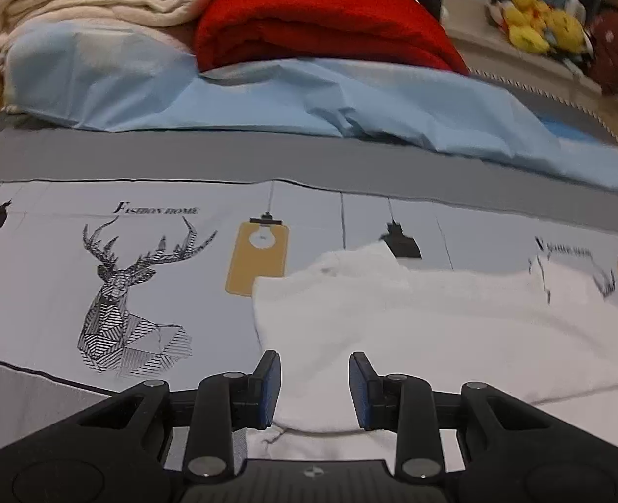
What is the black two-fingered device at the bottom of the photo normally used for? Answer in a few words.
Gripping and picking up objects

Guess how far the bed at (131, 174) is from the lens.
51.4 cm

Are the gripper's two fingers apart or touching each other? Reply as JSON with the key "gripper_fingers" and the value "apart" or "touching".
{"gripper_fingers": "apart"}

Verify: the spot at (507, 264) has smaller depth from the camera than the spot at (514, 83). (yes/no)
Yes

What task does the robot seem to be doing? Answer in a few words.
Handling or folding white cloth

